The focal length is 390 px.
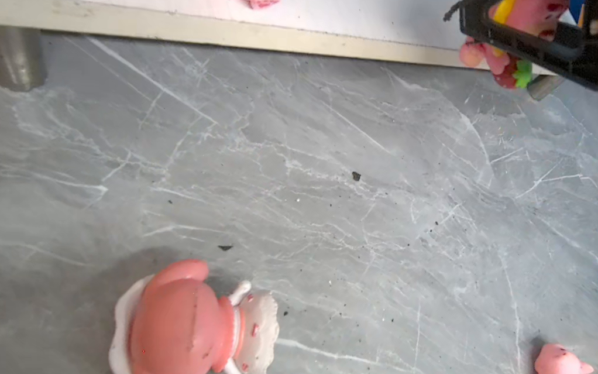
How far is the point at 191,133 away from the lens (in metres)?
0.249

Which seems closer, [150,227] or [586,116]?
[150,227]

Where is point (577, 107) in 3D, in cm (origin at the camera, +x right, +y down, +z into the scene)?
(36.6, -9.9, 45.9)

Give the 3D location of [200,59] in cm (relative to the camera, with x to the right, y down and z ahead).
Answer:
(-5.8, -7.4, 27.3)

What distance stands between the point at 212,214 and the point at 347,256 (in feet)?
0.272

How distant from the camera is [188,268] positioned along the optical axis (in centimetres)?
19.0

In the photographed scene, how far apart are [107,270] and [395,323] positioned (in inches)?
6.21

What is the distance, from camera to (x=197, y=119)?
254 millimetres

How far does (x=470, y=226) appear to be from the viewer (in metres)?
0.299

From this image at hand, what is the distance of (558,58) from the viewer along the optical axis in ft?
0.554

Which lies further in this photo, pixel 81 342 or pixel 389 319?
pixel 389 319

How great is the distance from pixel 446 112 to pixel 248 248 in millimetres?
223

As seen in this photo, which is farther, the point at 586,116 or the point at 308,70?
the point at 586,116

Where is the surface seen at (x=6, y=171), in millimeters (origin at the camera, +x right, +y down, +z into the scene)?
(-126, -5, 209)

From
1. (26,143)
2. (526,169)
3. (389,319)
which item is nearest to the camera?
(26,143)

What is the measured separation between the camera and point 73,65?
0.242 metres

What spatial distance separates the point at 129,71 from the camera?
9.92 inches

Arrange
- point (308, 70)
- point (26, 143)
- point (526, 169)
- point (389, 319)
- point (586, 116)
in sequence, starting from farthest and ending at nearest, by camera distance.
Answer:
1. point (586, 116)
2. point (526, 169)
3. point (308, 70)
4. point (389, 319)
5. point (26, 143)

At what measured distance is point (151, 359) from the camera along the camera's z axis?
0.550 feet

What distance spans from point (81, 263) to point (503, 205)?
30.5 centimetres

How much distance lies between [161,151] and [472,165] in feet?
0.805

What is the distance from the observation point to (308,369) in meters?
0.212

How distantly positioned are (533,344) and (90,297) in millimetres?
291
